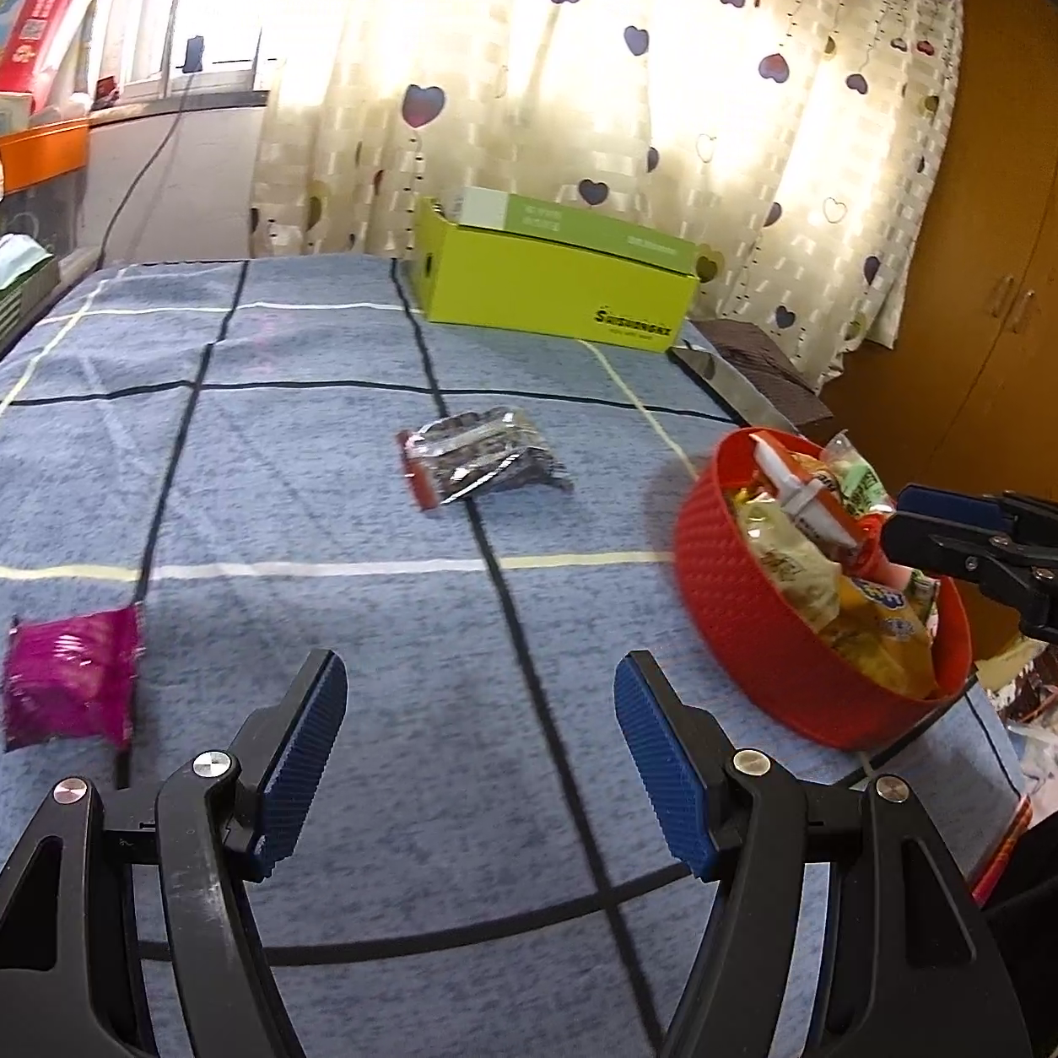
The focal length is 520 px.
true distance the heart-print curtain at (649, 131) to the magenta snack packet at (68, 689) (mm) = 886
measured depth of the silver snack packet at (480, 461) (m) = 0.278
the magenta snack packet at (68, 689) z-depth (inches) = 5.1
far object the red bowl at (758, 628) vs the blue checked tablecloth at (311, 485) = blue checked tablecloth
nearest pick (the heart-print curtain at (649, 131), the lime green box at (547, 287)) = lime green box
